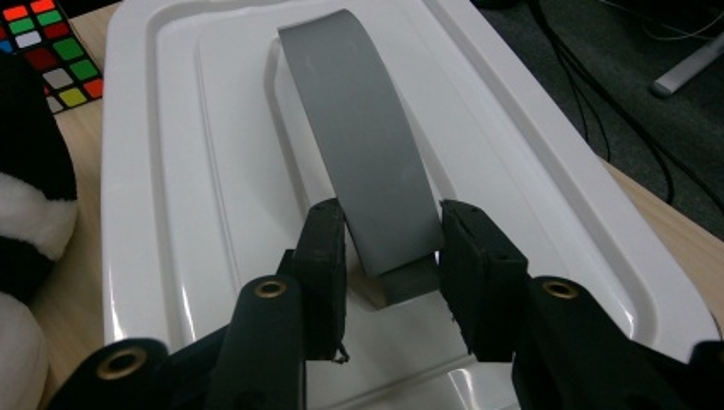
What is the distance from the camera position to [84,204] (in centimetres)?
26.4

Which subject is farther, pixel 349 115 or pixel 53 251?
pixel 53 251

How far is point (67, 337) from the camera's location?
0.219 meters

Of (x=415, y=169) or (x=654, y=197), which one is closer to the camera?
(x=415, y=169)

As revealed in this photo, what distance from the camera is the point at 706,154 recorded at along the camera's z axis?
117.6 centimetres

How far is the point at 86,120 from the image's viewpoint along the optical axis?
0.303 m

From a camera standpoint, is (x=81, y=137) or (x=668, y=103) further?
(x=668, y=103)

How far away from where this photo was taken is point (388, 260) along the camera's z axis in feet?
0.320

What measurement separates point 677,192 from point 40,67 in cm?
144.3

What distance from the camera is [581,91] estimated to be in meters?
1.283

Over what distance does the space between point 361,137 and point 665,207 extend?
1.024 feet

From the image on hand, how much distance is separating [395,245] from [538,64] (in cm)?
148.9

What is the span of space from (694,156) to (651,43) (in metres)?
0.550

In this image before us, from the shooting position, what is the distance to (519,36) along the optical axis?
1413 millimetres

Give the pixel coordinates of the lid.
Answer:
(171,205)

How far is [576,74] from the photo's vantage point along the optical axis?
1.328 m

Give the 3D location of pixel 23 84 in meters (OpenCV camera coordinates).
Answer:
(-0.159, -0.057, 0.174)

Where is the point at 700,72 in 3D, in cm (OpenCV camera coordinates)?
(125.6, -48.8, 136.6)
